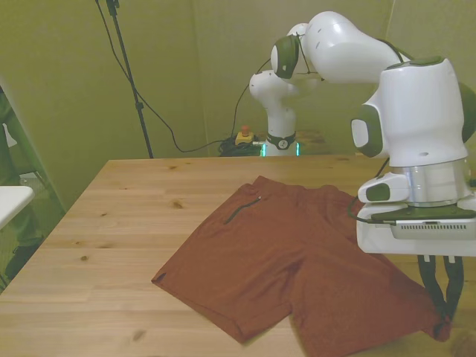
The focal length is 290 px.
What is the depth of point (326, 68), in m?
0.581
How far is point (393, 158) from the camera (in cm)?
37.6
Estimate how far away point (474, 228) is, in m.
0.347
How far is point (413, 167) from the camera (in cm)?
35.1
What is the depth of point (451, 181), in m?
0.336
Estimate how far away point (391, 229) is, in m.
0.399
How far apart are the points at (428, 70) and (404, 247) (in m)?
0.225
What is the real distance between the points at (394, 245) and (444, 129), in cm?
16.5
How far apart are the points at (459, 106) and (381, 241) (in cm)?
19.4
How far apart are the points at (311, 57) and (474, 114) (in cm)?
31.3
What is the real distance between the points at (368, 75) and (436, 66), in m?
0.246
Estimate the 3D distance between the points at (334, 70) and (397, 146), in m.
0.272
